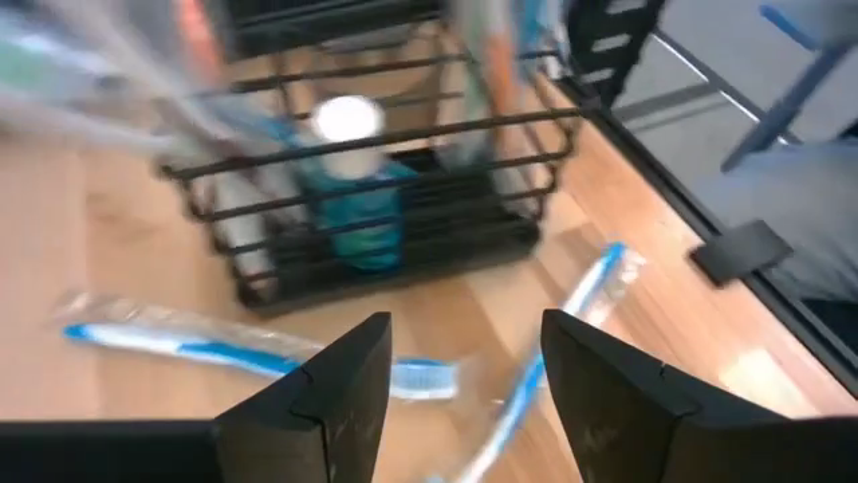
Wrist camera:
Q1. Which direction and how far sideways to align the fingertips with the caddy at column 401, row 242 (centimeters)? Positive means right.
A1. -2.6

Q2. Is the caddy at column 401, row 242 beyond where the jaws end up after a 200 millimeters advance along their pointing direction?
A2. No

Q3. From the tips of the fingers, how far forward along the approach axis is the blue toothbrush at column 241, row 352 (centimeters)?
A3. 7.6

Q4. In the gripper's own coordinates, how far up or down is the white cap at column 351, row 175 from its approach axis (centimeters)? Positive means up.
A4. 2.6

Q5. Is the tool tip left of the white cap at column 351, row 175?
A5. No

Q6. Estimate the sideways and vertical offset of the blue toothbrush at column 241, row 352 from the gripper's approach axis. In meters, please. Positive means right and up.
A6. (-0.099, -0.060)

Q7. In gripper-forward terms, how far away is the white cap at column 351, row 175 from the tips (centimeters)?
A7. 5.9

